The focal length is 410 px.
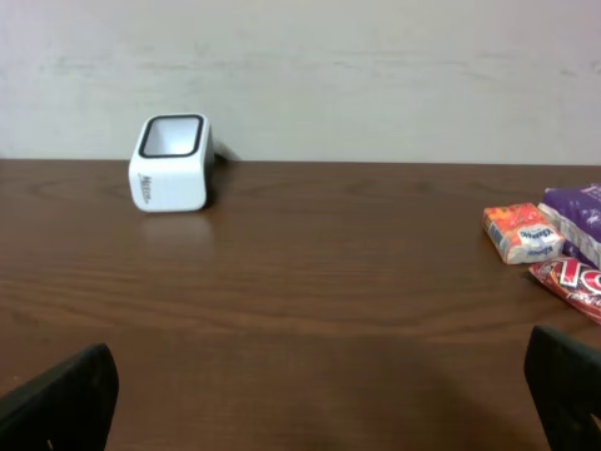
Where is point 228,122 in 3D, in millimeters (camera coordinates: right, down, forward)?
(-105, -151, 597)

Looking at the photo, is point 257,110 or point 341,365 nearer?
point 341,365

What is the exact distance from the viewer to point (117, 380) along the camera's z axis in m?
0.096

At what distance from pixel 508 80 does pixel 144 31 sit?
48.9 cm

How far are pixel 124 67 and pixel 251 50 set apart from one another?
0.183 m

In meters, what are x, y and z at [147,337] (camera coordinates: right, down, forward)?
(-0.122, 0.089, 0.326)

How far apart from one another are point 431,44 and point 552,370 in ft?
1.701

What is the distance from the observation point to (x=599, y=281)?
322 millimetres

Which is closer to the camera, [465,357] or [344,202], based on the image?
[465,357]

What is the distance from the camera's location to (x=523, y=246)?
0.372 metres

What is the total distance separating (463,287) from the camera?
0.362 metres

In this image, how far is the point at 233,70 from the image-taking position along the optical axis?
0.558m

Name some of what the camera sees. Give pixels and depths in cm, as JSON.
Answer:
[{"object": "orange pack", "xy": [523, 234], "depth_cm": 38.0}]

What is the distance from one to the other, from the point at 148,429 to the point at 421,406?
0.176 metres

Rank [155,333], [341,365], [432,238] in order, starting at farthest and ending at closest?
[432,238] > [155,333] > [341,365]

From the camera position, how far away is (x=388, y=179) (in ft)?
1.824

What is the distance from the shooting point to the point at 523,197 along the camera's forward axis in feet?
1.641

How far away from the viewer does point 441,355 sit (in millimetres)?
299
